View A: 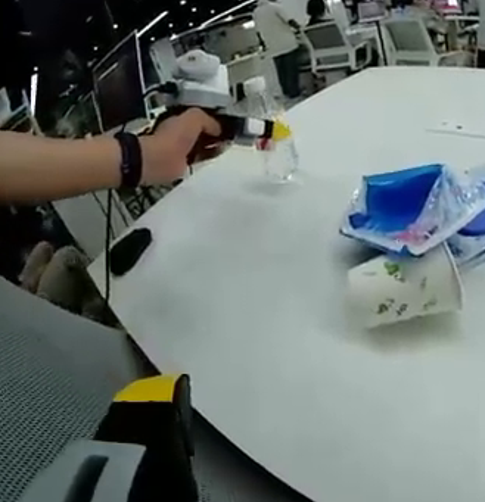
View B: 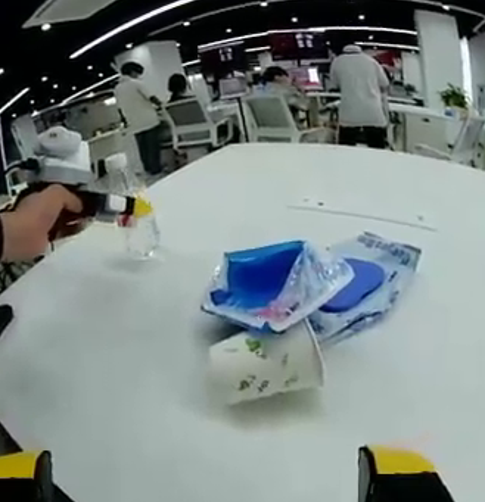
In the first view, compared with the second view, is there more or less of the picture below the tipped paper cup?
more
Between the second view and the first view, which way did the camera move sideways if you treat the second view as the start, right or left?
left
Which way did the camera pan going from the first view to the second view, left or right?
right
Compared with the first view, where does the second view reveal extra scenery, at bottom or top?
top
